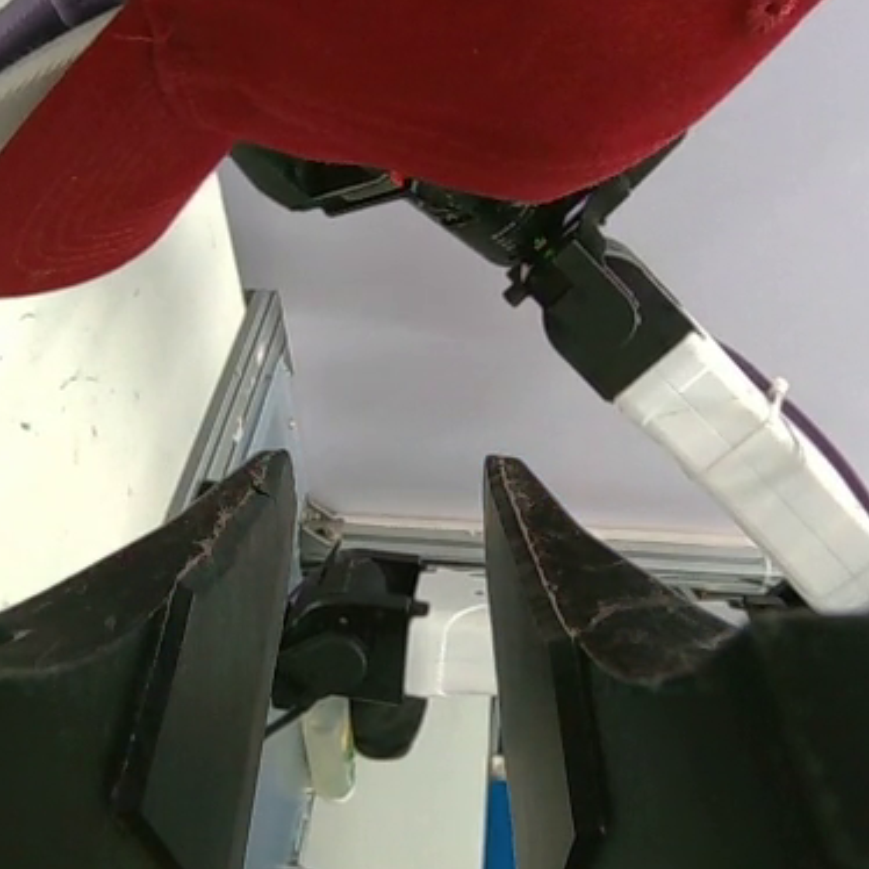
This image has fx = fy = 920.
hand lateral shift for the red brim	5 centimetres to the left.
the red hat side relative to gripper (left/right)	Right.
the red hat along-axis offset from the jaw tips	4 centimetres.
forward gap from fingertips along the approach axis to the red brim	6 centimetres.
